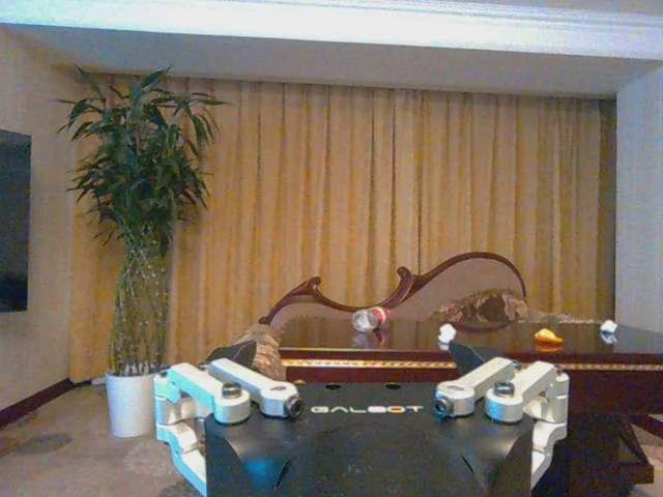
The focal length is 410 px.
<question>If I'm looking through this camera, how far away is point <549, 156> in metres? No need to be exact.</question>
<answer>3.3 meters</answer>
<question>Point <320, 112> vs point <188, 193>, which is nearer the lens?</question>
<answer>point <188, 193></answer>
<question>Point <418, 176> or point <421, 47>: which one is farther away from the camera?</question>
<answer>point <418, 176></answer>
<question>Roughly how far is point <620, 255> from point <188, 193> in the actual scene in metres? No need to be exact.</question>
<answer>3.0 meters</answer>
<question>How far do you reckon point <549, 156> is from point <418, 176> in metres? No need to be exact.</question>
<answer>1.1 meters</answer>
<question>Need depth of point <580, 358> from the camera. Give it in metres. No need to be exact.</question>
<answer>1.0 meters</answer>
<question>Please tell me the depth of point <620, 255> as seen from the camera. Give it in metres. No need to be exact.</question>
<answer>2.8 meters</answer>
